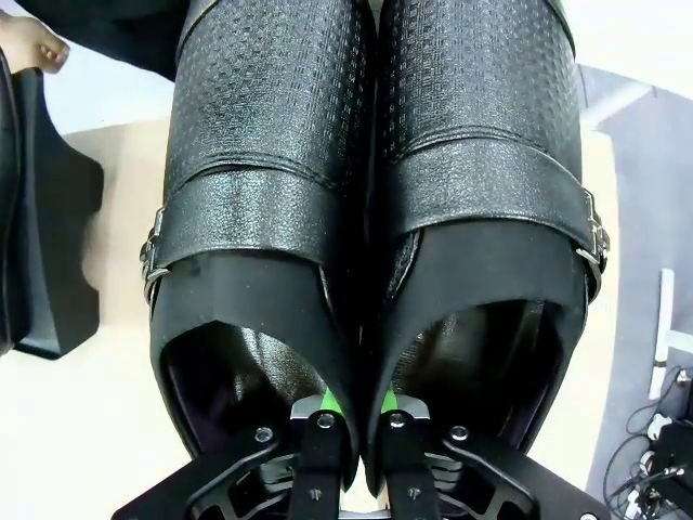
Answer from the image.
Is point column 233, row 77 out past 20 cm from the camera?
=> no
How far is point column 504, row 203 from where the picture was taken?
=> 8.9 cm
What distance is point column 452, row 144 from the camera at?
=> 9.7 cm
